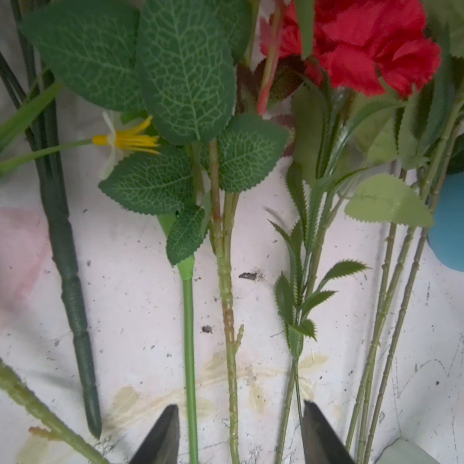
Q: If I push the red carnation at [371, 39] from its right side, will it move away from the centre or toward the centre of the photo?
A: toward the centre
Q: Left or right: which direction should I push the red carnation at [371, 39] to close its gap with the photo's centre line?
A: left
